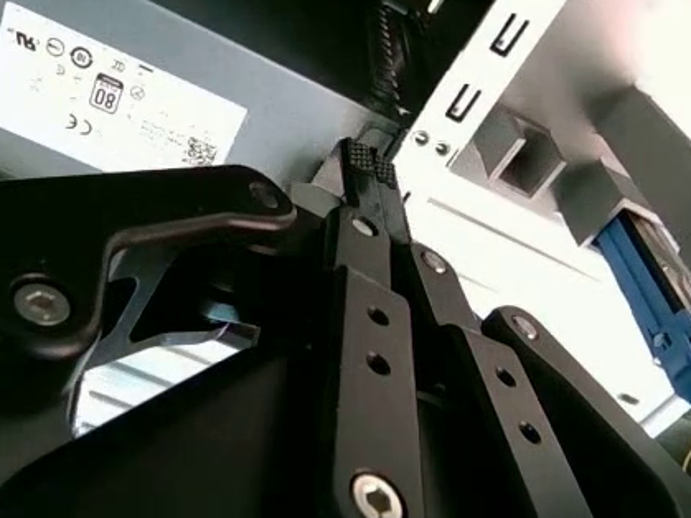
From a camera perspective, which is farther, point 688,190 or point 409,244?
point 688,190

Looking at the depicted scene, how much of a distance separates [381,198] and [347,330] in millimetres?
61

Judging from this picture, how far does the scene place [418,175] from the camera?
0.651 ft

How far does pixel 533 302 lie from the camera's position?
453 millimetres

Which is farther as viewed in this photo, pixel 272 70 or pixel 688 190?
pixel 688 190

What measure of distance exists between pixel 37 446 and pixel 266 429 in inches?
0.99

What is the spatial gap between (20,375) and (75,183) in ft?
0.111

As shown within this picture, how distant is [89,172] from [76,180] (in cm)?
13.2

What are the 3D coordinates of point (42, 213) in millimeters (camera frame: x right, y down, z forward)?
(-40, -6, 84)

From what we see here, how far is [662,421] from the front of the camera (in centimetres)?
51.6

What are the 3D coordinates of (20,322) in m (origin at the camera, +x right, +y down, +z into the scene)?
(-0.035, 0.007, 0.069)

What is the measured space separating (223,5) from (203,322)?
5.47 inches

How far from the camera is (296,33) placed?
0.728 feet

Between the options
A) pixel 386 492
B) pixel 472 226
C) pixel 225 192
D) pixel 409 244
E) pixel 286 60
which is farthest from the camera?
pixel 472 226

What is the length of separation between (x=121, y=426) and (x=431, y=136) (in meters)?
0.141

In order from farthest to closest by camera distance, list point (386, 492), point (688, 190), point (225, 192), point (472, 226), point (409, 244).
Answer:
1. point (472, 226)
2. point (688, 190)
3. point (409, 244)
4. point (225, 192)
5. point (386, 492)

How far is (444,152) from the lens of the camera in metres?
0.194

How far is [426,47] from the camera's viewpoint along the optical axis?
27.1 centimetres

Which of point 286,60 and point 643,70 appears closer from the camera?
point 286,60

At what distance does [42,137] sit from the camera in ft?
0.681

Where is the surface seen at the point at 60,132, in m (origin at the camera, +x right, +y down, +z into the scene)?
(-0.093, -0.041, 0.207)

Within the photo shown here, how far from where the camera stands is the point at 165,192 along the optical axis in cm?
10.2

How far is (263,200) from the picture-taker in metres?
0.115
